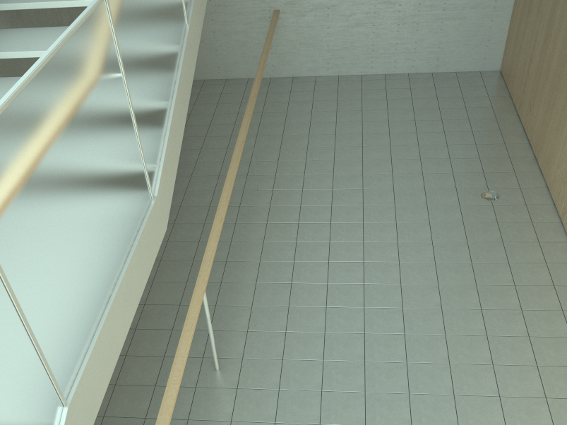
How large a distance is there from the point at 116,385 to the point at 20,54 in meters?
2.38

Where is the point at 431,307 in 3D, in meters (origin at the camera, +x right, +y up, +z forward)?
(1.26, -0.79, 5.09)

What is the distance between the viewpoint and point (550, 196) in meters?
6.44

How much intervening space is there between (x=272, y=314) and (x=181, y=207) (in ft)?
6.68

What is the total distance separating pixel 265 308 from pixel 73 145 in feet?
9.63

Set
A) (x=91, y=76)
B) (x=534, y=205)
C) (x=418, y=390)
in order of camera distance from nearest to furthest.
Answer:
(x=91, y=76) → (x=418, y=390) → (x=534, y=205)

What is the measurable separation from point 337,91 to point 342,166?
6.79ft

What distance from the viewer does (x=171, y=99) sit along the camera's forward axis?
4.01 meters

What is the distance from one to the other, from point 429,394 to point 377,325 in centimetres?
83

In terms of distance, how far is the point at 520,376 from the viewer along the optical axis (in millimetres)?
4371

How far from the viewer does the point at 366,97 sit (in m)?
8.73

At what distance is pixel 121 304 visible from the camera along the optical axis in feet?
9.41

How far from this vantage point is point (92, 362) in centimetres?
248

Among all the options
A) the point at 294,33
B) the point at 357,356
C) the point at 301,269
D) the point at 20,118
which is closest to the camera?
the point at 20,118

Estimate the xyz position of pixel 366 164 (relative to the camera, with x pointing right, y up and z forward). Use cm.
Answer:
(94, 51, 722)

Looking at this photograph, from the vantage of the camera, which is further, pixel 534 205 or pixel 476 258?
pixel 534 205

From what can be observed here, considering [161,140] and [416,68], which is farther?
[416,68]

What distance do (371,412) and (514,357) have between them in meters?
1.25

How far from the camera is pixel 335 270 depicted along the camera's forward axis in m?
5.58

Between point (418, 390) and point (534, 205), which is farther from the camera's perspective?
point (534, 205)

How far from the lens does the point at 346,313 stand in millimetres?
5072

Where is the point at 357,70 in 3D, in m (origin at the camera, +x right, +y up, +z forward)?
(1.03, 1.90, 9.36)

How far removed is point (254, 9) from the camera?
9075 mm
